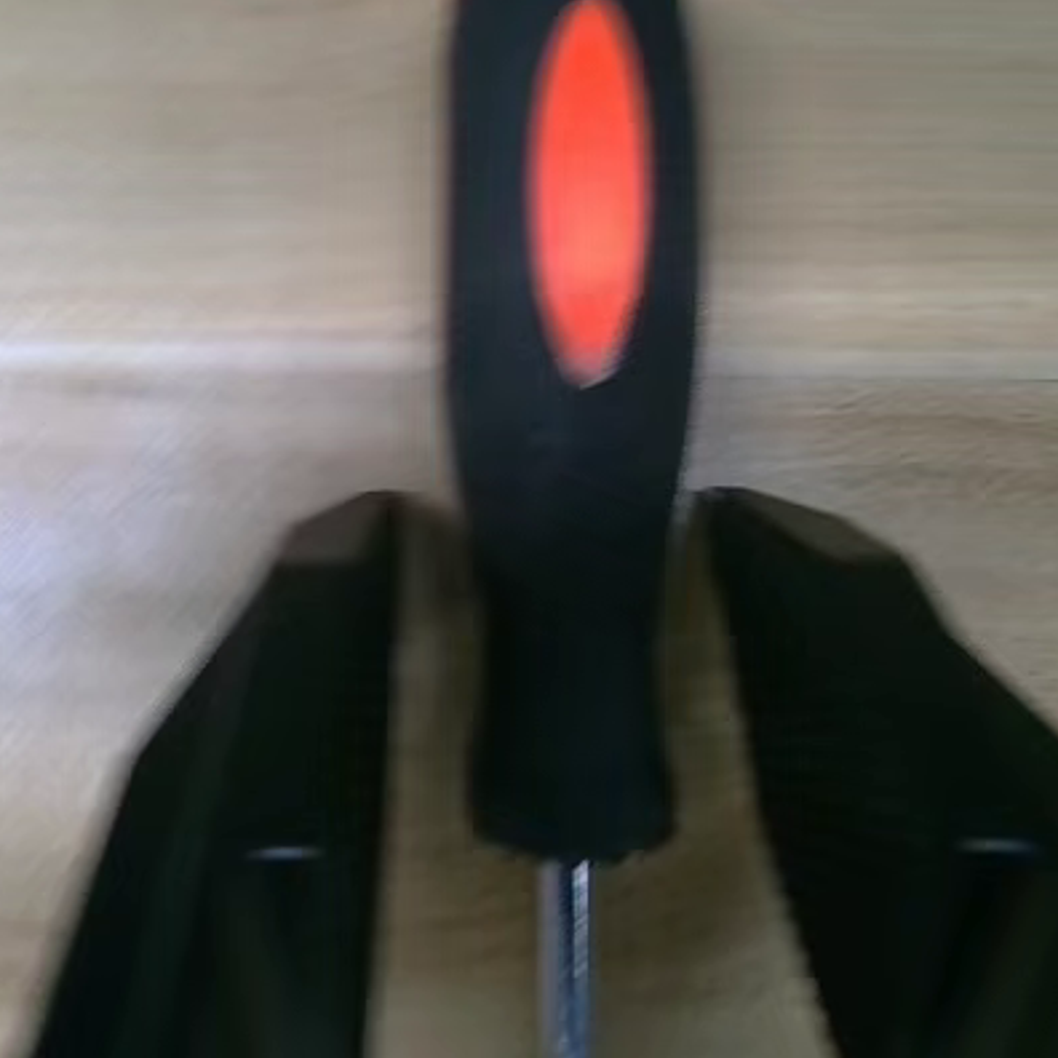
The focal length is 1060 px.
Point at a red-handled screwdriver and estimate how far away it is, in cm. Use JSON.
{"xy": [570, 81], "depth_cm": 9.1}
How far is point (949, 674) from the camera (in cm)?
7.8
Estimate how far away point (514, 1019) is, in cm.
9.5
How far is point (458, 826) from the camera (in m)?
0.099
